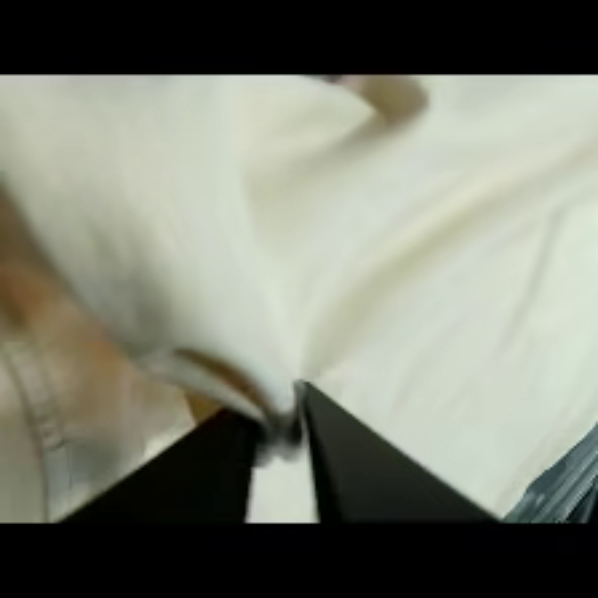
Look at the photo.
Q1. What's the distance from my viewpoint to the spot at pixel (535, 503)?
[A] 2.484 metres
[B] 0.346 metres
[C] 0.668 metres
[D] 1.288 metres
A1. C

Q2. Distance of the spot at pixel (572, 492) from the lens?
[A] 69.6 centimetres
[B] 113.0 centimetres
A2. A

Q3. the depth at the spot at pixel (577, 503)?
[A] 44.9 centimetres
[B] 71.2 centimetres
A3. B

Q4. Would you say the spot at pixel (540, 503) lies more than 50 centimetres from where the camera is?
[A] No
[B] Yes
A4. B

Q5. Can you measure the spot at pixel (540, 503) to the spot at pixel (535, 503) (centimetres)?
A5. 1.0 centimetres.

